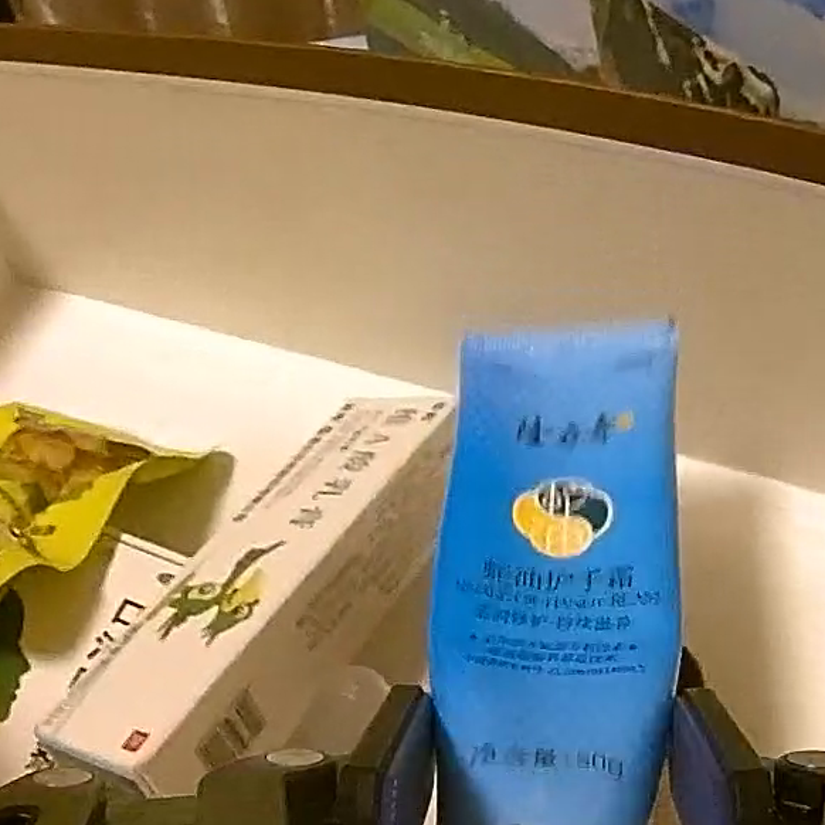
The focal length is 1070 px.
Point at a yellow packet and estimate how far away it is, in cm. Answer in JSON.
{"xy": [17, 492], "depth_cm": 25.8}
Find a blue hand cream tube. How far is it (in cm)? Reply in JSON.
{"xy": [553, 576], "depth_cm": 15.6}
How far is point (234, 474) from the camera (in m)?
0.303
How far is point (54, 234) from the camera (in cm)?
32.5
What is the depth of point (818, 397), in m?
0.255
